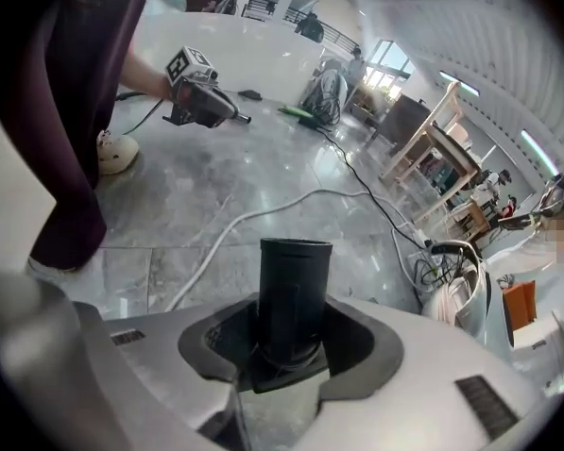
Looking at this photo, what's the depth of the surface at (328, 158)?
around 0.585 m
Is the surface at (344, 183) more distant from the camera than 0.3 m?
yes
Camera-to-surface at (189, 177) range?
around 0.294 m
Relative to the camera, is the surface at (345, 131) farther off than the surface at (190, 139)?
yes
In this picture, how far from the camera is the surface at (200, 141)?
around 0.378 m
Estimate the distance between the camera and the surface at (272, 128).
around 0.585 m
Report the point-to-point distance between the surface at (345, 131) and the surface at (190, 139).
around 1.308 m
